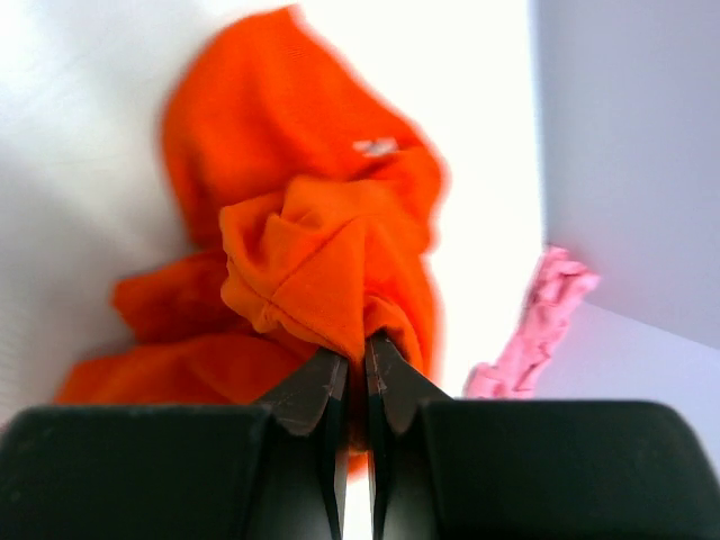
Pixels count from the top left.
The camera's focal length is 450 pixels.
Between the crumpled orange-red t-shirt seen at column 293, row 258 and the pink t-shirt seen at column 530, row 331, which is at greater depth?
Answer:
the pink t-shirt
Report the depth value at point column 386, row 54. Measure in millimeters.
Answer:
260 millimeters
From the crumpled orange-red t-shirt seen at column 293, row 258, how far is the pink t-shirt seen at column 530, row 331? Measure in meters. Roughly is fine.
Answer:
0.56 meters
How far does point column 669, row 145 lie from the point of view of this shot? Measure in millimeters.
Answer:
409 millimeters
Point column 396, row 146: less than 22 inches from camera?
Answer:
yes
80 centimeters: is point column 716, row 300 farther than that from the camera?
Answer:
no
